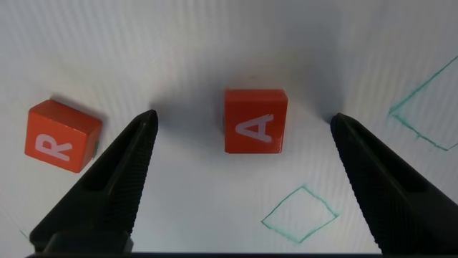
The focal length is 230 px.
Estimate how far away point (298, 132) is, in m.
0.128
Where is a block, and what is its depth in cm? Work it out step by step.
Location: (255, 121)
Endpoints: (255, 89), (255, 153)
Size in pixels = 153 - 89 = 64 px
Physical size ≈ 3.1 cm
Distance = focal length * physical size / size in pixels = 230 * 3.1 / 64 = 11.1 cm
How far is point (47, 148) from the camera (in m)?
0.119
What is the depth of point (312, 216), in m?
0.160
